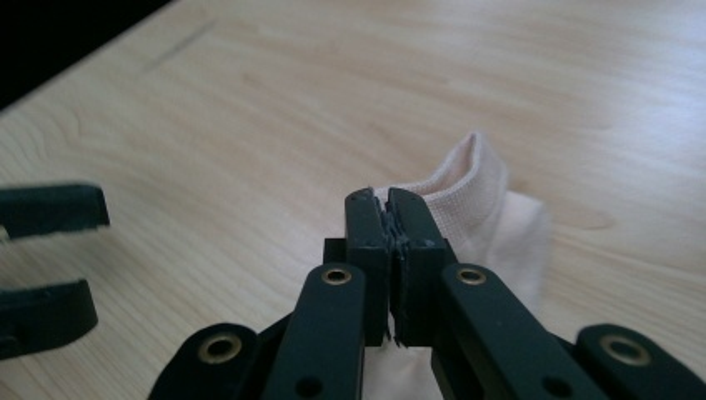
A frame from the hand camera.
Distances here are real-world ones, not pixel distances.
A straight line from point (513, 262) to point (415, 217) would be 4 inches long.
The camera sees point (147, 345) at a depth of 7 inches.
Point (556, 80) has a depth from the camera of 9 inches.
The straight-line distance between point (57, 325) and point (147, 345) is 2 inches.
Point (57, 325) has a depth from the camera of 5 inches.
